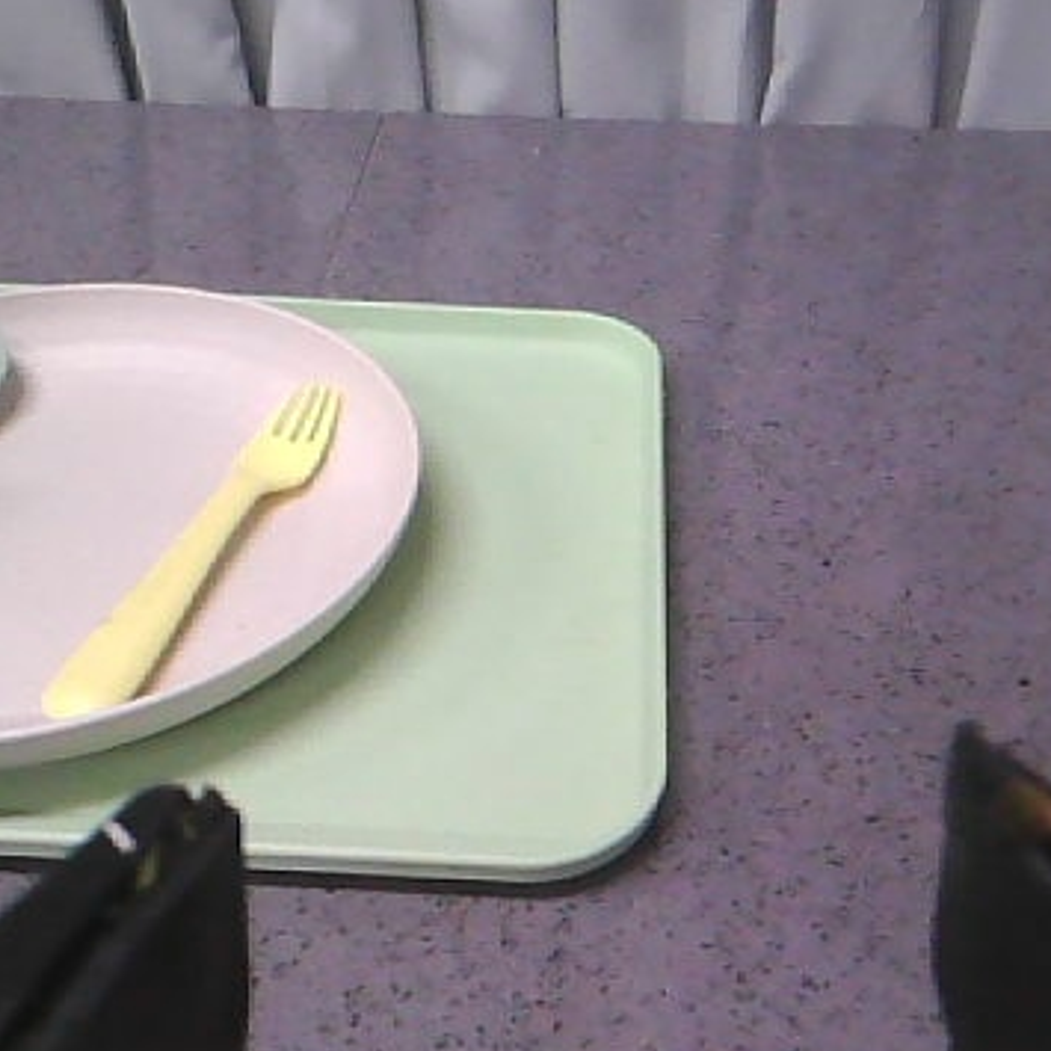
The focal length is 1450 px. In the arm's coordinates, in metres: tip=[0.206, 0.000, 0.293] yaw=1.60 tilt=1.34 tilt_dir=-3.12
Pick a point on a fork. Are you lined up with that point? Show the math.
Fork: at (193, 561)
Going straight down, the gripper lands: below the image
Error right in the image ~ -0.111 m
Error up in the image ~ 0.257 m
Image right, in the arm's axes = (cos(yaw), sin(yaw)) = (cos(1.60), sin(1.60)) = (-0.029, 1.000)
Image up, in the arm's axes = (-sin(yaw), cos(yaw)) = (-1.000, -0.029)
Move = error right * image right + error up * image up = -0.111 * (-0.029, 1.000) + 0.257 * (-1.000, -0.029) = (-0.254, -0.118) m
Target = tip + move = (0.206, 0.000) + (-0.254, -0.118) = (-0.048, -0.118) m
Length of the move = sqrt((-0.254)**2 + (-0.118)**2) = 0.280 m
Lined up (within 0.02 m)? 0.280 >= 0.02, so no
